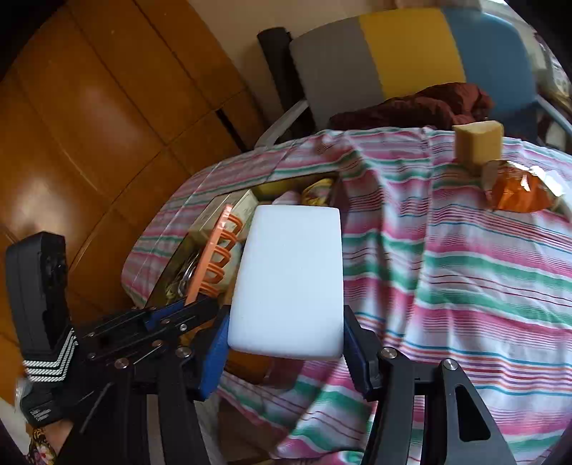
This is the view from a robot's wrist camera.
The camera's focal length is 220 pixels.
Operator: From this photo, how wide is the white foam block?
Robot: 5.7 centimeters
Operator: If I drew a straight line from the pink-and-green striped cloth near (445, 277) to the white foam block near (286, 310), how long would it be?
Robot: 18.2 centimeters
